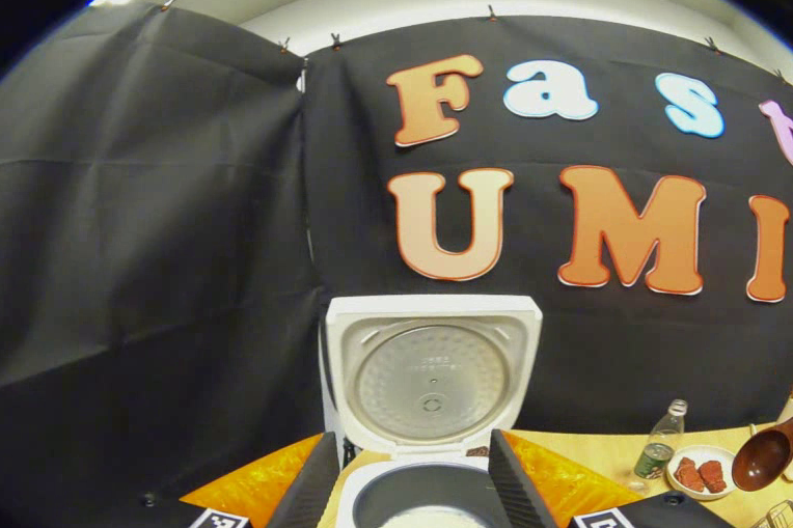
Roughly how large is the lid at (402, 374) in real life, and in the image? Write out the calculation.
Real size ≈ 23.1 cm
Edge pixels: (331, 374), (528, 374)
Apparent size = 528 - 331 = 197 px
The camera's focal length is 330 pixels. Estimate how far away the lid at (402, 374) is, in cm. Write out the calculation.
Depth = focal length × real size / apparent size = 330 × 23.1 / 197 = 38.7 cm
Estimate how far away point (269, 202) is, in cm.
82.3
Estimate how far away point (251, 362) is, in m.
0.79
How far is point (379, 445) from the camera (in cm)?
41.8
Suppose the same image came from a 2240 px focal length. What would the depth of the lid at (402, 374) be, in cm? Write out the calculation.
Depth = focal length × real size / apparent size = 2240 × 23.1 / 197 = 262.7 cm
